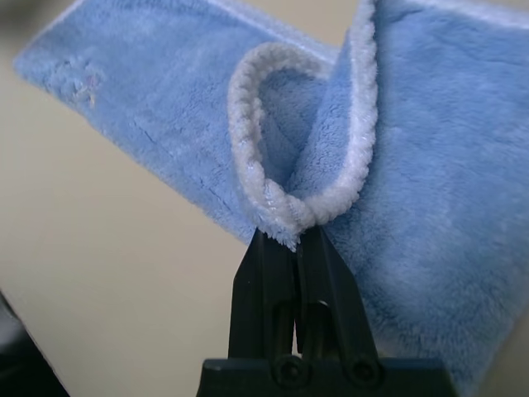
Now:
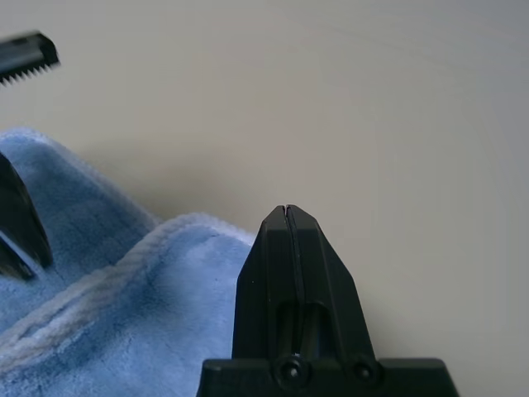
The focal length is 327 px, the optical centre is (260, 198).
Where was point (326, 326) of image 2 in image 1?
on the gripper
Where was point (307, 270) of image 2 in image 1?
on the gripper
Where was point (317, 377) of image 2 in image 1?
on the gripper
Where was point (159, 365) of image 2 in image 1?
[380, 197]
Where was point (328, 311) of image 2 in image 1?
on the gripper
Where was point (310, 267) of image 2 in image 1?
on the gripper
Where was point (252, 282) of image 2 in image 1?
on the gripper
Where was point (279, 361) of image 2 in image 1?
on the gripper
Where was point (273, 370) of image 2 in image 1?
on the gripper
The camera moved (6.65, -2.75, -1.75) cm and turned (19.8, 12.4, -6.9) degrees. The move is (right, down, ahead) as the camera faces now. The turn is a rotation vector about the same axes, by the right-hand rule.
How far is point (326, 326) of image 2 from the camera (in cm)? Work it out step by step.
In image 1: it moves with the camera, so can't triangulate
Estimated depth ≈ 7.8 cm
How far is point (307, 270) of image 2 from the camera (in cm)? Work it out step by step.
In image 1: it moves with the camera, so can't triangulate
Estimated depth ≈ 8.9 cm
